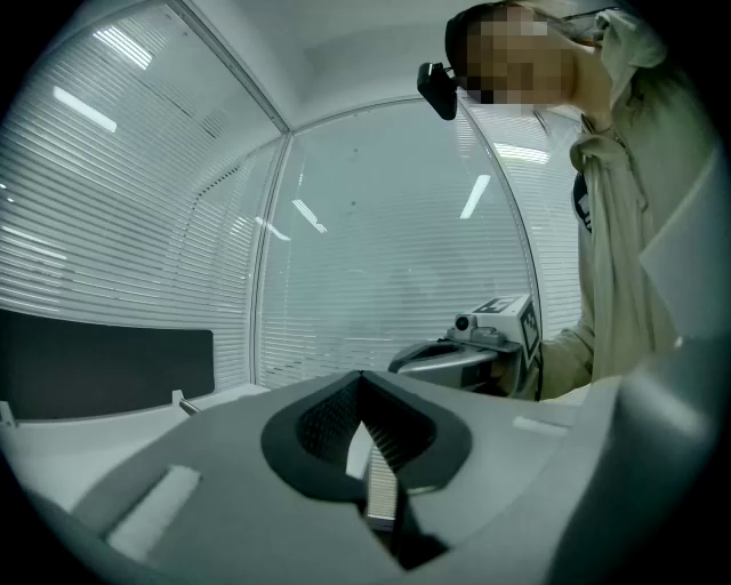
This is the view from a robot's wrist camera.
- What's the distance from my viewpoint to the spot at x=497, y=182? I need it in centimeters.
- 58.1 centimeters
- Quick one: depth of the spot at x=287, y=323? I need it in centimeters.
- 72.6 centimeters
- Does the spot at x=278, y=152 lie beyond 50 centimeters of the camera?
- yes
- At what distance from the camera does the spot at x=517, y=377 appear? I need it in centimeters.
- 12.5 centimeters
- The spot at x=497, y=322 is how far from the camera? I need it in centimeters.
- 16.4 centimeters
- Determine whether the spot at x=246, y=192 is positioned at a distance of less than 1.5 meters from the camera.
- yes
